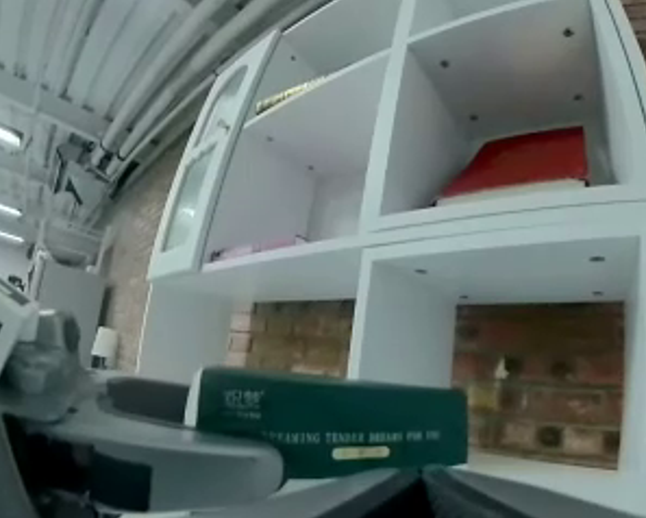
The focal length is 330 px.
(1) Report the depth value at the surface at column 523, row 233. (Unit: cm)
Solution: 23.7
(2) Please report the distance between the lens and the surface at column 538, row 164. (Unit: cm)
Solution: 32.2
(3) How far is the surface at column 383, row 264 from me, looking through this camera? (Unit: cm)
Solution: 35.0
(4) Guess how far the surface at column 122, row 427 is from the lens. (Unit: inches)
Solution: 4.7
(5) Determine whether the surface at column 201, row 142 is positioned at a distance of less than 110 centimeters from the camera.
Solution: Yes
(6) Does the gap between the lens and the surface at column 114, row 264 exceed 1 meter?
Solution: Yes
